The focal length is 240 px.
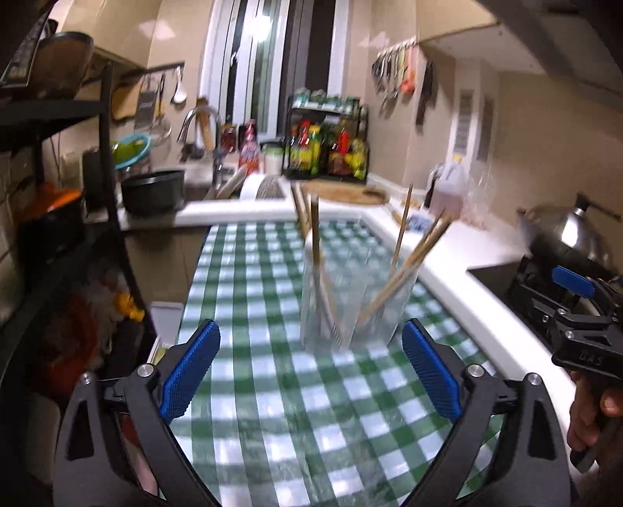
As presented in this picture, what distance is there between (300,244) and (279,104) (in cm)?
92.4

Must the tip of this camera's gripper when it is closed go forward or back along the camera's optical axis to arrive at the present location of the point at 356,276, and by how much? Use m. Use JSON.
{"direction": "forward", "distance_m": 0.136}

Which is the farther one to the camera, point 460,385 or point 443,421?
point 443,421

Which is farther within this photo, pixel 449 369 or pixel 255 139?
pixel 255 139

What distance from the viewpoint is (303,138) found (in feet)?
3.313

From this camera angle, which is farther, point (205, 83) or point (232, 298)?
point (205, 83)

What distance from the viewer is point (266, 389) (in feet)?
0.876

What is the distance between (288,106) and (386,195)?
0.644 m

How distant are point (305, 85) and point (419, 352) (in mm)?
1390

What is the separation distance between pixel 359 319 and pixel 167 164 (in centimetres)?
122.0

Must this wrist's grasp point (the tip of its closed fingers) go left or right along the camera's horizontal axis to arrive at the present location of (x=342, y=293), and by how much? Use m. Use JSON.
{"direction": "right", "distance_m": 0.036}

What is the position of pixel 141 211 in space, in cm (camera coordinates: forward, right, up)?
(54.6, -48.1, 11.9)

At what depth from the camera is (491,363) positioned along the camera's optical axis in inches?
11.60

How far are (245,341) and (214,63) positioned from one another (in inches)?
54.58

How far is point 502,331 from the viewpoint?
29.3 centimetres

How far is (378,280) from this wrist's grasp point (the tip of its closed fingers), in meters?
0.166

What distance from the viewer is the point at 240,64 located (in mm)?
960

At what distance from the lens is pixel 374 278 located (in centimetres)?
27.4

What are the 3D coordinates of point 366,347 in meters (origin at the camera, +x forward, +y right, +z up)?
(0.336, 0.083, -0.141)

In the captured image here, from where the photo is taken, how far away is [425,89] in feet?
2.260

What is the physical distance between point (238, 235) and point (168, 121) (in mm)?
855

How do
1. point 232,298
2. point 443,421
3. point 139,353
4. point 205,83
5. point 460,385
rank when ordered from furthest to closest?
point 205,83 → point 139,353 → point 232,298 → point 443,421 → point 460,385

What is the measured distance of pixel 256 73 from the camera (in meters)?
1.005

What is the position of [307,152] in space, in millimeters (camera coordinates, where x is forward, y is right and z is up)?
(1046, -20, 470)

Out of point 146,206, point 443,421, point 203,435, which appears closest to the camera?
point 203,435

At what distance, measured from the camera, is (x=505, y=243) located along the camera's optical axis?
0.672 metres

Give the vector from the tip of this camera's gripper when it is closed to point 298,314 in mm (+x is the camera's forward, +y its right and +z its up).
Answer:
(267, -23, -69)
